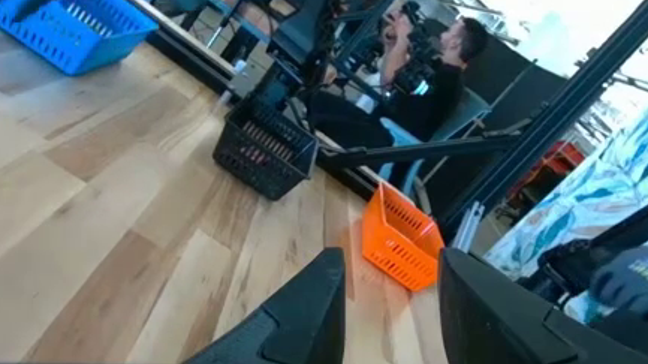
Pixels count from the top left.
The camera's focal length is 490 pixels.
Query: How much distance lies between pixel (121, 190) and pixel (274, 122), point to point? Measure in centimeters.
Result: About 29.4 centimeters
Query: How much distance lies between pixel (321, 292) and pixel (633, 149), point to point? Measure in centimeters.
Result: About 133.8 centimeters
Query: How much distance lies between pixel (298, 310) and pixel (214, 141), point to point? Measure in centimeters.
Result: About 53.9 centimeters
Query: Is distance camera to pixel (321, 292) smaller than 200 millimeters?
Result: Yes
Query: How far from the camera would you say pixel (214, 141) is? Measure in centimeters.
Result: About 59.2 centimeters
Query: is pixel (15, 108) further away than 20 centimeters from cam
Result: Yes
